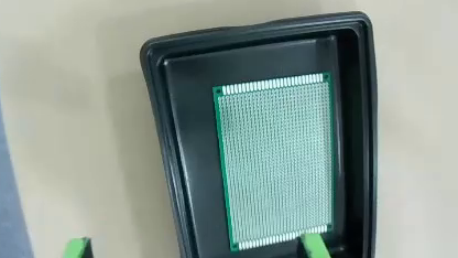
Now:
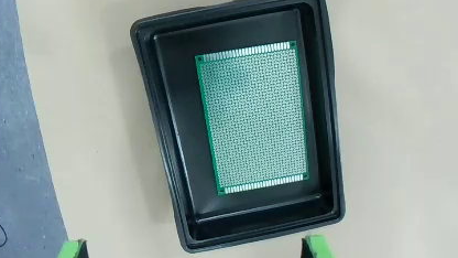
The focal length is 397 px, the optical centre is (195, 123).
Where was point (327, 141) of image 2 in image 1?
[362, 188]
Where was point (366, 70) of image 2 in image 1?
[398, 106]
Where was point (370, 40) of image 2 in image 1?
[404, 72]
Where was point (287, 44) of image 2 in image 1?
[320, 77]
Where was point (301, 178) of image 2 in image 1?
[324, 229]
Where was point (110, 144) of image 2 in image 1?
[103, 193]
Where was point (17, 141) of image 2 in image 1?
out of view
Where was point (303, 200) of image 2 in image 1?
hidden
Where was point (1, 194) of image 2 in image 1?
out of view
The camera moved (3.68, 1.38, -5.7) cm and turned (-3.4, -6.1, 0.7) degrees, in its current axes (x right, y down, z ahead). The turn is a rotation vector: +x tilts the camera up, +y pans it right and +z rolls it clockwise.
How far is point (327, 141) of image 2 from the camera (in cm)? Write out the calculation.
In image 1: (362, 188)
Lens distortion: too large to triangulate
Depth by eye: about 29.4 cm
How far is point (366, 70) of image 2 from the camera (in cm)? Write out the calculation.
In image 1: (398, 106)
Lens distortion: too large to triangulate
Depth by eye: about 30.5 cm
